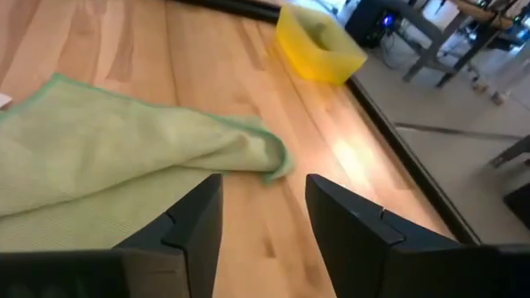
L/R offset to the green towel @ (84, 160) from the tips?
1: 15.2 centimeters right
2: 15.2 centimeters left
2
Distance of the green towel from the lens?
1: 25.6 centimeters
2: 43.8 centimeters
1
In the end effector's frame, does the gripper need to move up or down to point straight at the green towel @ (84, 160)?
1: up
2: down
2
